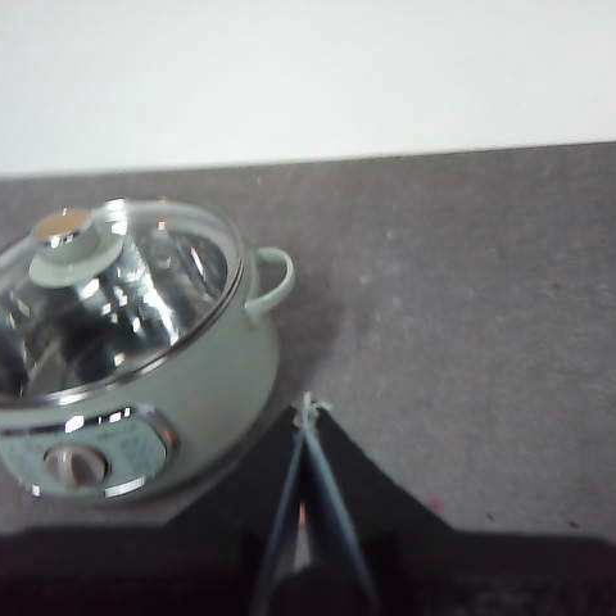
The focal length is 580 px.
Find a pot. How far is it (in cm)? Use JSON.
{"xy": [108, 352], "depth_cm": 54.4}
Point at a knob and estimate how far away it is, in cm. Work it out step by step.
Position in the image: (73, 465)
Edges: (45, 467), (107, 467)
Span in the image = 107 - 45 = 62 px
Actual span ≈ 3.9 cm
Depth = focal length * actual span / span in the image = 580 * 3.9 / 62 = 36.5 cm
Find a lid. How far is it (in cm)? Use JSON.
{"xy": [45, 300], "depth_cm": 50.0}
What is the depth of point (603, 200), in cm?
62.6
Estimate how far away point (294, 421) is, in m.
0.122
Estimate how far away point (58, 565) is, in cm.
5.2
